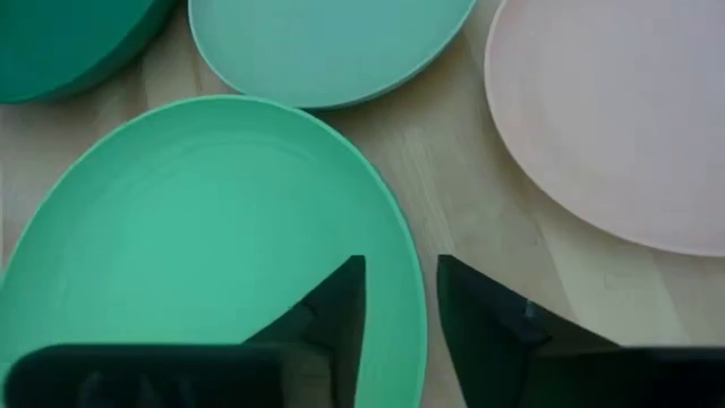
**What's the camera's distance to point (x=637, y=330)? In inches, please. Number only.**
6.8

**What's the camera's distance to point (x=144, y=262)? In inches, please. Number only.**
9.3

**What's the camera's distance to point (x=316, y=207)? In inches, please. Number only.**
8.1

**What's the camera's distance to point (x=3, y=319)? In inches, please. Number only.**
8.4

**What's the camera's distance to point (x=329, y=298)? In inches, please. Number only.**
3.0

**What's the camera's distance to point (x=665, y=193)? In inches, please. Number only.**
7.1

